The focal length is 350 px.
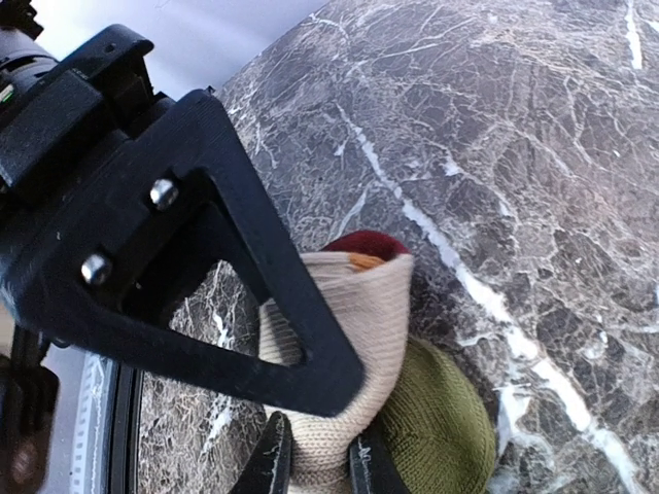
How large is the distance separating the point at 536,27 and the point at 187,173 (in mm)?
192

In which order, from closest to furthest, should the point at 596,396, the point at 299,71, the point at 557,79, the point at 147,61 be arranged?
the point at 596,396, the point at 557,79, the point at 299,71, the point at 147,61

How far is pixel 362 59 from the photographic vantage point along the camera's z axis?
229mm

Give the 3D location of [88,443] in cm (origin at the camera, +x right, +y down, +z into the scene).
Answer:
(-18.5, 15.6, 21.0)

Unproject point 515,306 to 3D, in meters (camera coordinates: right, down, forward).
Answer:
(0.060, 0.018, 0.095)

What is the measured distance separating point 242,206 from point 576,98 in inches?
5.42

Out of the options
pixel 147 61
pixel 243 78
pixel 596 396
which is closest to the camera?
pixel 596 396

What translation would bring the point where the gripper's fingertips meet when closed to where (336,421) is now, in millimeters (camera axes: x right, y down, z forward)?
(4, -10, -16)

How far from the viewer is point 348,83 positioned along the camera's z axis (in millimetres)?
222

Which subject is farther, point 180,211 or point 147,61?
point 147,61

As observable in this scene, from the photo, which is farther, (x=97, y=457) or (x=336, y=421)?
(x=97, y=457)

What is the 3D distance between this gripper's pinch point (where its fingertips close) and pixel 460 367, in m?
0.045

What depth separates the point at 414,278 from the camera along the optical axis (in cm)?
12.4

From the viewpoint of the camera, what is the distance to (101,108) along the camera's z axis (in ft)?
0.211

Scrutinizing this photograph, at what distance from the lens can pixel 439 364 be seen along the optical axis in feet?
0.318

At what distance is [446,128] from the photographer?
0.148m

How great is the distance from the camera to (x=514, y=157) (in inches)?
4.67

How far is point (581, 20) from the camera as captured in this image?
4.84 inches

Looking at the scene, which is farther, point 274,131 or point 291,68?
point 291,68

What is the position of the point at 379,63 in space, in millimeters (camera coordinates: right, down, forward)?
(40, -124, 212)

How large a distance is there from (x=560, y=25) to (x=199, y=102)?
0.609 feet

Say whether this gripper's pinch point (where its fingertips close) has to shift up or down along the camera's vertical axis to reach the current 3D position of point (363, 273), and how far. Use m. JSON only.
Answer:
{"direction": "up", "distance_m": 0.045}

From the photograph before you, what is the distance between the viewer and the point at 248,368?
73mm

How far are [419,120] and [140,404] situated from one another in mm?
234

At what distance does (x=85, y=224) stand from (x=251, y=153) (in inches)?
8.08

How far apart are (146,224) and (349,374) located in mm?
57

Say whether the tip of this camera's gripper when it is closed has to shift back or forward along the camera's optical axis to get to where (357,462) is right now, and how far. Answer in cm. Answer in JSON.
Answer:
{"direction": "back", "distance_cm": 2.7}
